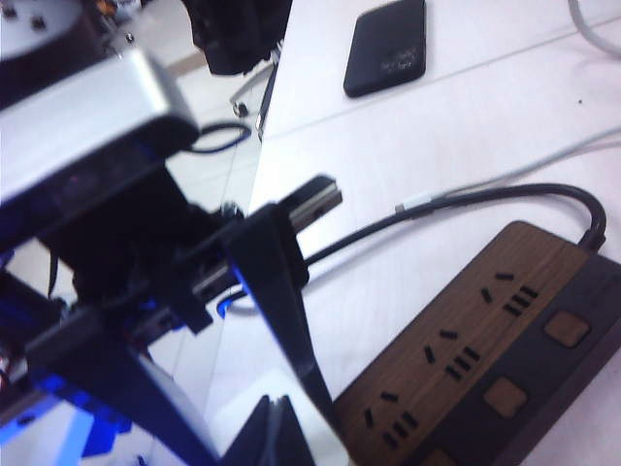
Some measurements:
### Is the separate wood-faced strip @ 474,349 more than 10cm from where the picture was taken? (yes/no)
yes

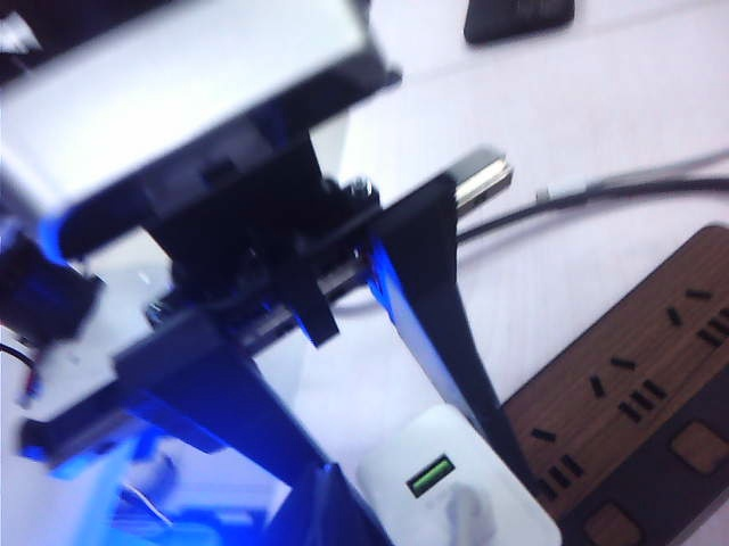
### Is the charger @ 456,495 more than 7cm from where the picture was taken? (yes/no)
yes

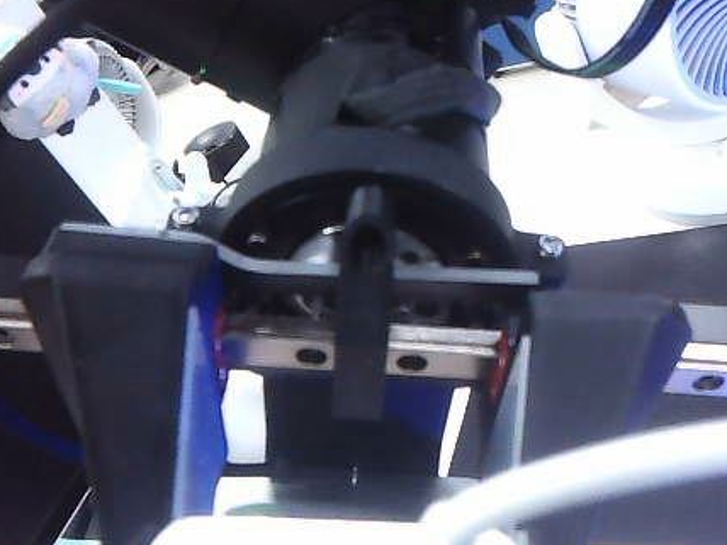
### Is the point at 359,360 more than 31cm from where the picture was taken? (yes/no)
no

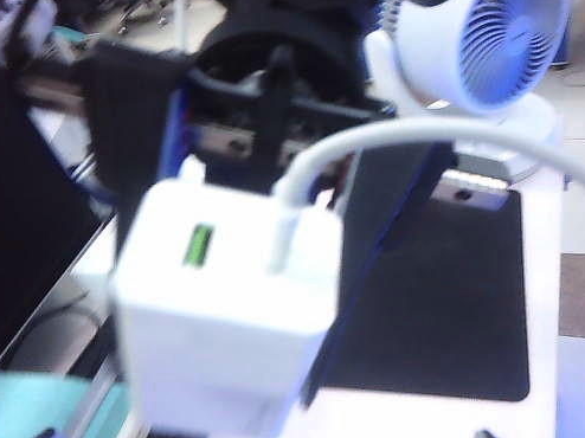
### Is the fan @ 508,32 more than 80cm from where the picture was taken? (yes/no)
no

